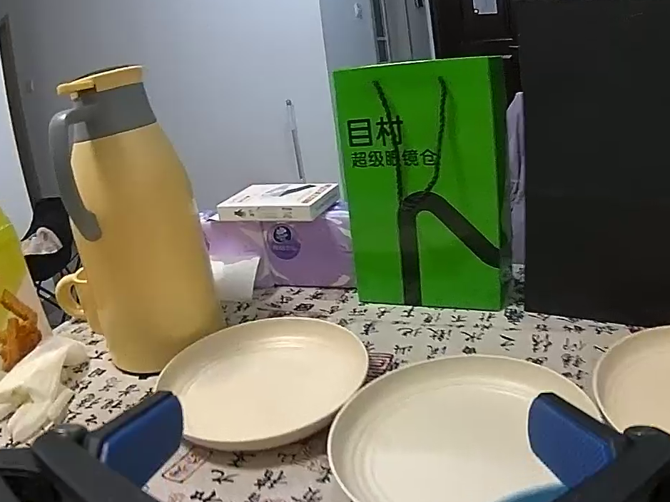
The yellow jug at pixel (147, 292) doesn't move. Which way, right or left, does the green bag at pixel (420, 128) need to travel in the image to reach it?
Left.
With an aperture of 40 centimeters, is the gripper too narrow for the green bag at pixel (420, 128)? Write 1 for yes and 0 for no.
0
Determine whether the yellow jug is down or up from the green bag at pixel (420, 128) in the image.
Down.
